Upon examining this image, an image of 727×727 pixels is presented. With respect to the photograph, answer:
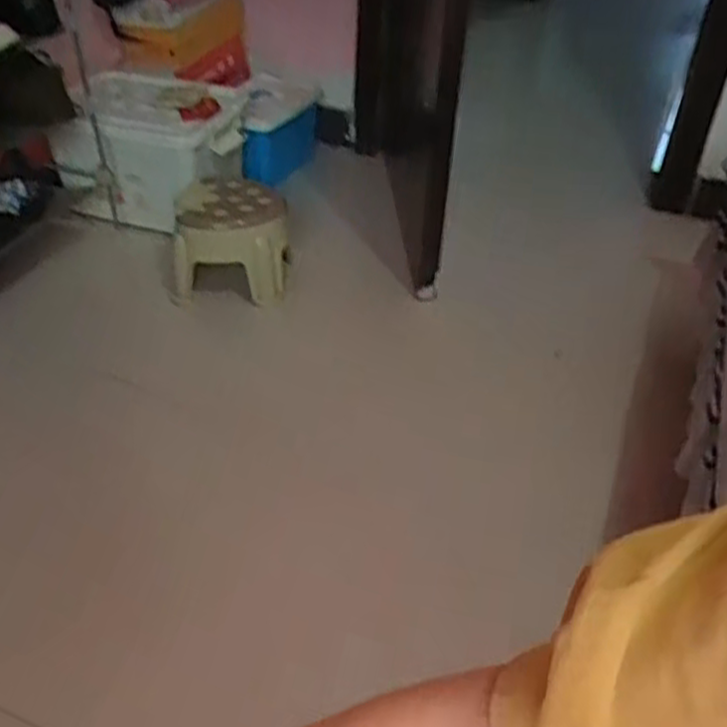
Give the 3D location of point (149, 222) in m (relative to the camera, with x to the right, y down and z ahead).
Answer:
(-0.550, -0.361, 1.985)

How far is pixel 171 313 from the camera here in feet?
5.38

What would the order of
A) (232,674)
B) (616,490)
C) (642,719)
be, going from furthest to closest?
(232,674) > (616,490) > (642,719)

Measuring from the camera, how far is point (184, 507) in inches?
70.48

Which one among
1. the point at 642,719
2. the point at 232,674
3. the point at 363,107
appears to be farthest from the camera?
the point at 363,107

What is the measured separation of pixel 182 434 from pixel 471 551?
742 mm

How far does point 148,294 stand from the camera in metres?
1.64

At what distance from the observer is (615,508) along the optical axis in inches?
63.87

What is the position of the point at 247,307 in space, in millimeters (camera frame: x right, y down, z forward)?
(-247, -120, 1652)

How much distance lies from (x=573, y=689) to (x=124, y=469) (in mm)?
1618

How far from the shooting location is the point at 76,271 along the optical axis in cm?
160.4

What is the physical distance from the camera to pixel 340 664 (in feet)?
6.07

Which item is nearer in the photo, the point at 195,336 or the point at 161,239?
the point at 195,336

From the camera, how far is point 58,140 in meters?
1.78

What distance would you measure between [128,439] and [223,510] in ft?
0.99

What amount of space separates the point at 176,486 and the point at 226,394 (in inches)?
9.80

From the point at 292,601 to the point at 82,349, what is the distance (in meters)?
0.80

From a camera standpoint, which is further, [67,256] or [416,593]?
[416,593]

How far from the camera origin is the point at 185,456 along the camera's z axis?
1747 mm

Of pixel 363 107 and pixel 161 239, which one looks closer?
pixel 161 239

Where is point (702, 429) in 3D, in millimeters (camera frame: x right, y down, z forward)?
(524, 102, 1194)

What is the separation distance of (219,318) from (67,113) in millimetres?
586

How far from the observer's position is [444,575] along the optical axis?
1.89m
